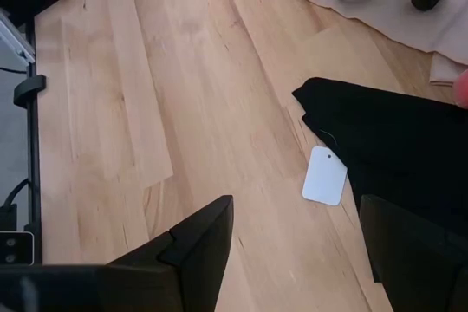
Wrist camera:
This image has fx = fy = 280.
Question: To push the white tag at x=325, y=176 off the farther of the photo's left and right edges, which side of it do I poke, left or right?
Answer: right

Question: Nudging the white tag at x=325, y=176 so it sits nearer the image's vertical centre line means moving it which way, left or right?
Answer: left

